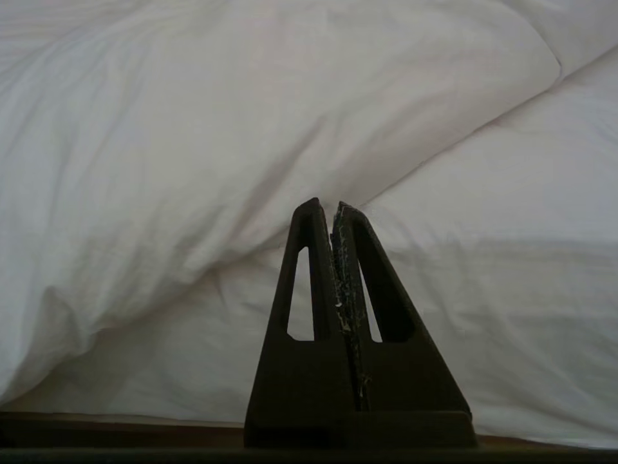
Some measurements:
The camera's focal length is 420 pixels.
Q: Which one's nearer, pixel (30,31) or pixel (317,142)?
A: Pixel (317,142).
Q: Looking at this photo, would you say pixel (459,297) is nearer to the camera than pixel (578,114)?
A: Yep.
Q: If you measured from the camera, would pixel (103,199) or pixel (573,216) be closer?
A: Pixel (103,199).
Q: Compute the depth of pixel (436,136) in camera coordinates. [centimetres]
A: Approximately 33.7 centimeters.
